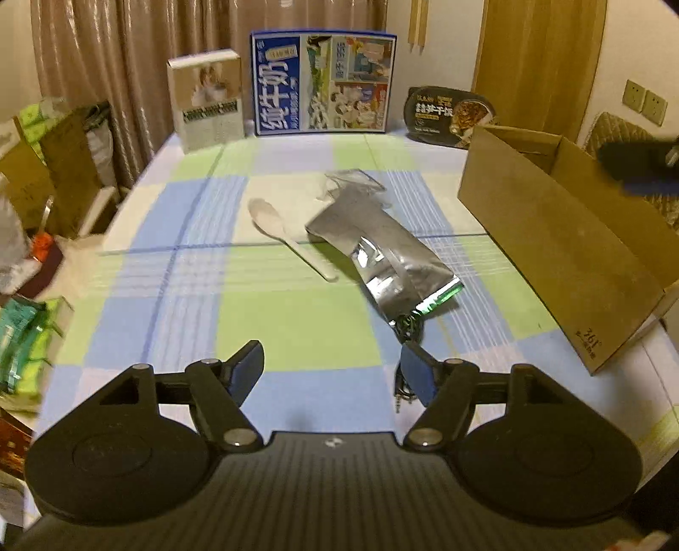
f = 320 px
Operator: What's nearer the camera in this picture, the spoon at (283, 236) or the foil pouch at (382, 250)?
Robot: the foil pouch
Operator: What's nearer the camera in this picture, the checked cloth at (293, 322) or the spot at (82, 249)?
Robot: the checked cloth at (293, 322)
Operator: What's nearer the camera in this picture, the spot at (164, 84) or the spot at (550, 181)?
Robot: the spot at (550, 181)
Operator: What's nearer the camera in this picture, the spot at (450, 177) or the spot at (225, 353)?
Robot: the spot at (225, 353)
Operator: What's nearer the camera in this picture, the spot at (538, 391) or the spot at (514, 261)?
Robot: the spot at (538, 391)
